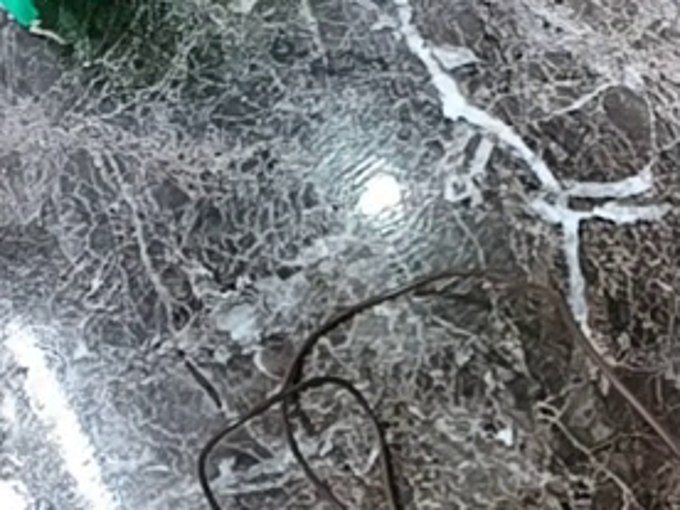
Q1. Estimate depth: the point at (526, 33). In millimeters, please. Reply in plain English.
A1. The point at (526, 33) lies at roughly 234 millimetres from the camera.

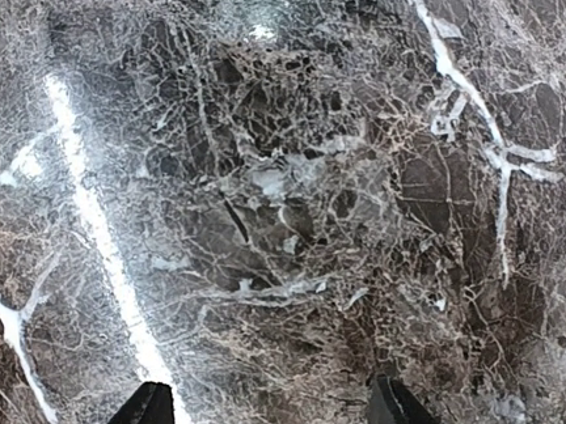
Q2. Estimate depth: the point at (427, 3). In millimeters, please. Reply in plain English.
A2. The point at (427, 3) lies at roughly 167 millimetres from the camera.

